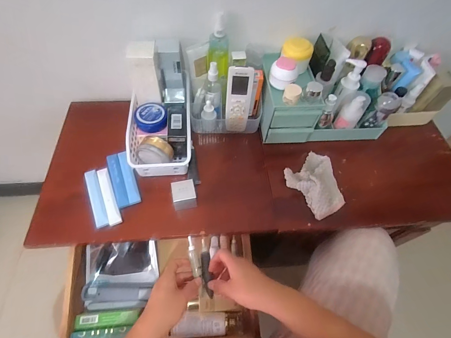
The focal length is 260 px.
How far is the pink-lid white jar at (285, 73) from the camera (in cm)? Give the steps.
Edge pixels: (282, 56), (282, 90)
Real span ≈ 7.1 cm
Span in pixels = 90 - 56 = 34 px
Distance from the camera = focal length × real span / span in pixels = 260 × 7.1 / 34 = 54.3 cm
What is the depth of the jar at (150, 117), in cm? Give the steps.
Edge pixels: (133, 116), (167, 116)
Real span ≈ 7.0 cm
Span in pixels = 167 - 133 = 34 px
Distance from the camera = focal length × real span / span in pixels = 260 × 7.0 / 34 = 53.5 cm
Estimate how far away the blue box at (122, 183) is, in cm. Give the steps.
Edge pixels: (115, 153), (130, 205)
Real span ≈ 11.1 cm
Span in pixels = √((130 - 115)² + (205 - 153)²) = 54 px
Distance from the camera = focal length × real span / span in pixels = 260 × 11.1 / 54 = 53.4 cm
